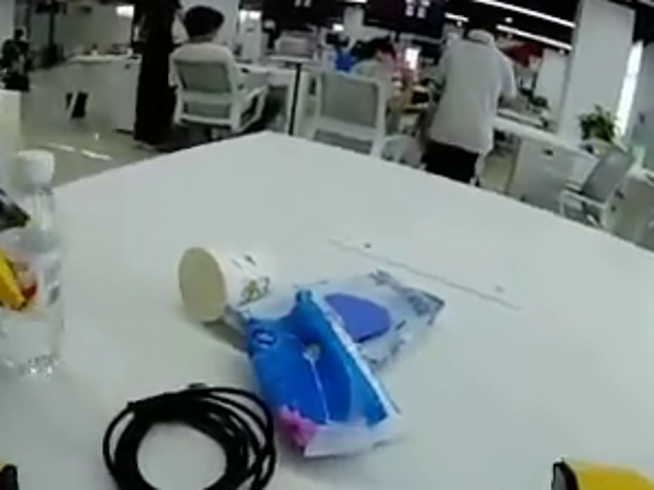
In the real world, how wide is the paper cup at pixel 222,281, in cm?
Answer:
9 centimetres.
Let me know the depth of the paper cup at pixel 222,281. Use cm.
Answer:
41 centimetres.
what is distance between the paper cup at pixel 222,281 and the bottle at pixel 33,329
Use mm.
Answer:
171 millimetres.
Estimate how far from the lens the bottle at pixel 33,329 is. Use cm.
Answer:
32 centimetres.
